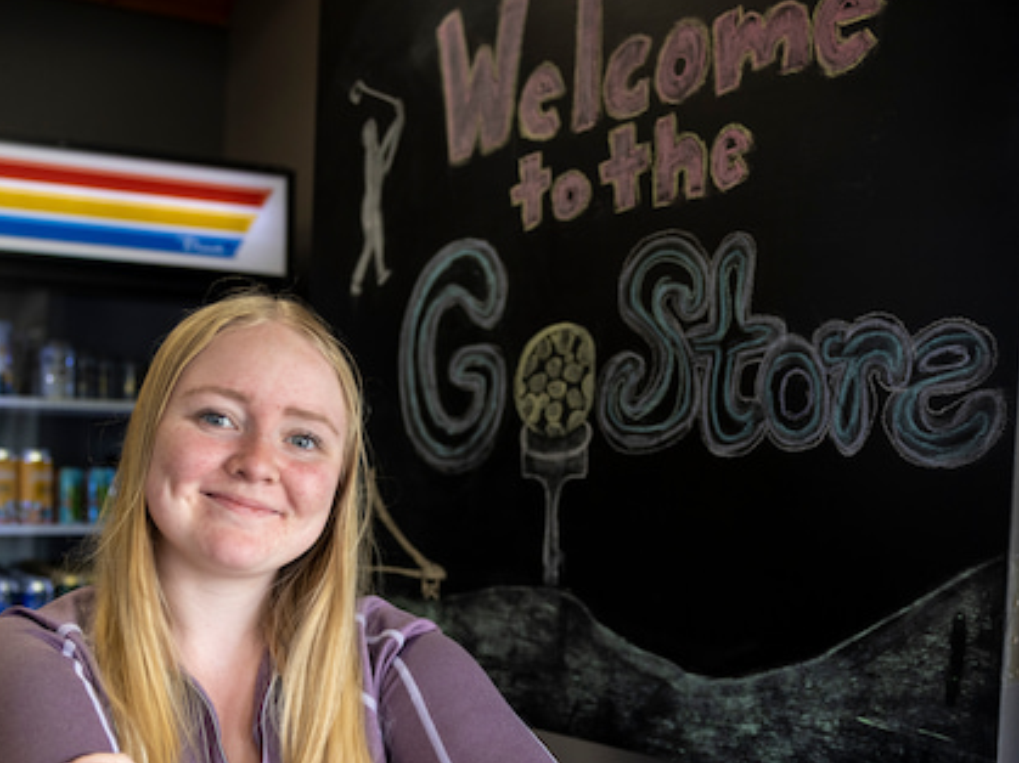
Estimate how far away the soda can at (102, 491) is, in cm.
370.5
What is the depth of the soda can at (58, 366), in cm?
360.9
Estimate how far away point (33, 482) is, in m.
3.600
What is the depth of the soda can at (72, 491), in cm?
368.4
